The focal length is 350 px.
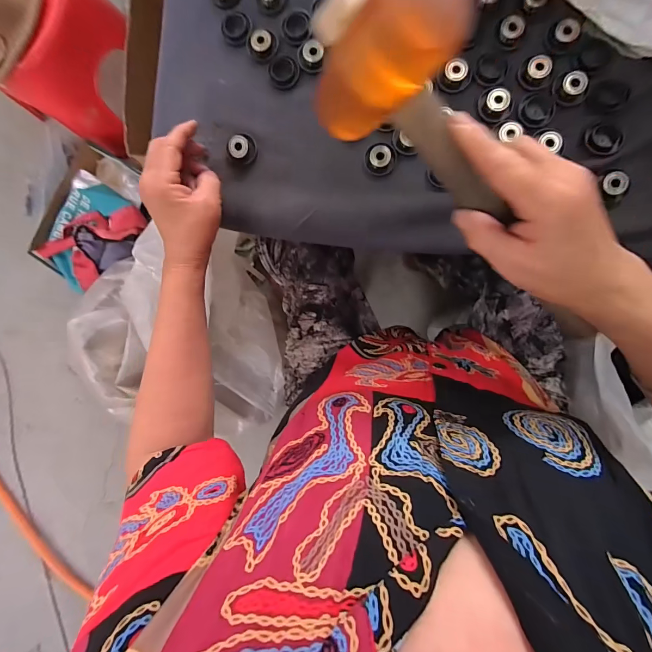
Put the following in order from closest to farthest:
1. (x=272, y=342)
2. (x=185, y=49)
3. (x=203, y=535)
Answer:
(x=203, y=535), (x=185, y=49), (x=272, y=342)

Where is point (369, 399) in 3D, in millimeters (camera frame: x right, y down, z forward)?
(38, 64, 306)

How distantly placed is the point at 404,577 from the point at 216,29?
51.5cm

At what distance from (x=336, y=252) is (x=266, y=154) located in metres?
0.149

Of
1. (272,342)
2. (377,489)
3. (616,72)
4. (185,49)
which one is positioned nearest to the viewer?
(377,489)

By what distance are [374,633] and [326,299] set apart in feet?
1.179

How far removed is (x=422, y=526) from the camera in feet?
0.658

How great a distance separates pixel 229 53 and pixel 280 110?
0.090 metres

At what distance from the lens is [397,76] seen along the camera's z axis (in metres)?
0.204

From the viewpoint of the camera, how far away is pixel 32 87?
695mm

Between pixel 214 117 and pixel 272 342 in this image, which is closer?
pixel 214 117

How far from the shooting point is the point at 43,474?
958 mm

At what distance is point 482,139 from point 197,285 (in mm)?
284

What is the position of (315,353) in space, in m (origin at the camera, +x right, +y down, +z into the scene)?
(-0.014, 0.038, 0.484)

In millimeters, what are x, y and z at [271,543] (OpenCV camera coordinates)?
(-35, 139, 223)

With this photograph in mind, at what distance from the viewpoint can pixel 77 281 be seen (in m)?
0.795

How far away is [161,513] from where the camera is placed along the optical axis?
272mm

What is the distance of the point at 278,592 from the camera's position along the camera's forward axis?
0.639ft

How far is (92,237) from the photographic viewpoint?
30.85 inches

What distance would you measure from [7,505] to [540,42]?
1472 millimetres

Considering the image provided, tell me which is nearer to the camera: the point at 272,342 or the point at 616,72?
the point at 616,72

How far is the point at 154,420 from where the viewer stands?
347 millimetres

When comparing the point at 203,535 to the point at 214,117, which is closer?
the point at 203,535
